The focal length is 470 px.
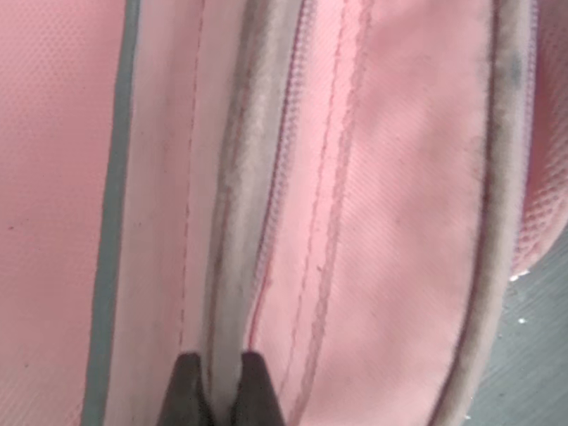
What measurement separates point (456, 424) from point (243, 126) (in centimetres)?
7.9

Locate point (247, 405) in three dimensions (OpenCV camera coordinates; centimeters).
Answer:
(-0.7, 2.8, 8.4)

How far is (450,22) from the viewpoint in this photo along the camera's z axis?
100mm

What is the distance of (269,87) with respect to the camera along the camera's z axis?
0.09 metres

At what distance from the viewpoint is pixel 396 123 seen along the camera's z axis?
107 mm

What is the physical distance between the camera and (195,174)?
0.326ft

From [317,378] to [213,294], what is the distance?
5.0cm

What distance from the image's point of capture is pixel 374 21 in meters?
0.10

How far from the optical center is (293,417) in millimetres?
125

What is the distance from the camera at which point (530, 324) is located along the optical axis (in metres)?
0.27

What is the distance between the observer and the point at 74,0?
14.6cm

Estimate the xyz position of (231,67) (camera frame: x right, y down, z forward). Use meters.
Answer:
(-0.011, -0.028, 0.092)

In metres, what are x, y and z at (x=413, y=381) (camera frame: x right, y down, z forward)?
(0.028, 0.034, 0.121)

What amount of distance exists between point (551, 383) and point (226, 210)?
0.24m

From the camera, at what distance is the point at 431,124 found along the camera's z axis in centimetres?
10.4

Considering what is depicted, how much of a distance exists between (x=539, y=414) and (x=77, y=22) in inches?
10.77
